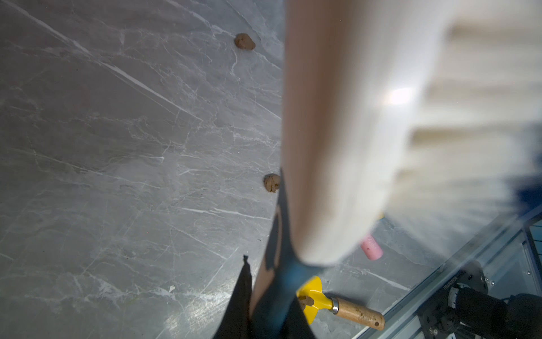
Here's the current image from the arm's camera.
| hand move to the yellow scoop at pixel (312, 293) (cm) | 7.1 right, 20.1 down and 11.2 forward |
